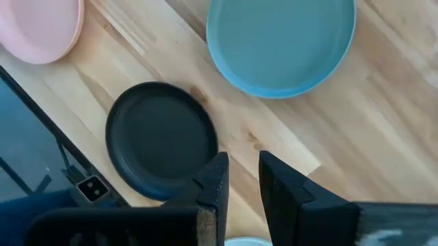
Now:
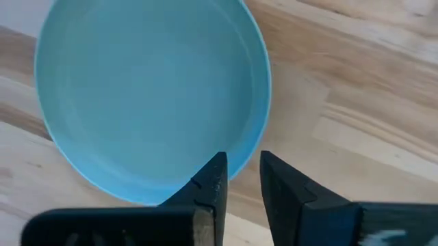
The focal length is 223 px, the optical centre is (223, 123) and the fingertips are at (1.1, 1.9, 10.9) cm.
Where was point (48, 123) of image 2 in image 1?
[208, 29]
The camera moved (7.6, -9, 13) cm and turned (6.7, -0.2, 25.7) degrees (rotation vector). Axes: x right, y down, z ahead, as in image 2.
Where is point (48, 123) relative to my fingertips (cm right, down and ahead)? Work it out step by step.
Match in image 1: (208, 29)
Lens distortion: small
With the camera's turn undone = (208, 29) rotated by (-6.7, 0.2, -25.7) degrees = (177, 72)
Disparity in x = 177 - 48 = 129 px
Pixels from centre = 177 - 223 = -46 px
Depth = (focal length * move right - pixels from centre * move ahead) / disparity = (223 * 7.6 - (-46) * 13) / 129 = (1694.8 - (-598)) / 129 = 2292.8 / 129 = 17.8 cm
Right of the camera ~ -14.2 cm
Down from the camera ~ 0.0 cm
Offset = (right, down, depth) - fingertips = (-14.2, 0.0, 17.8) - (1.1, 1.9, 10.9) = (-15.3, -1.9, 6.9) cm
Between the fingers? no
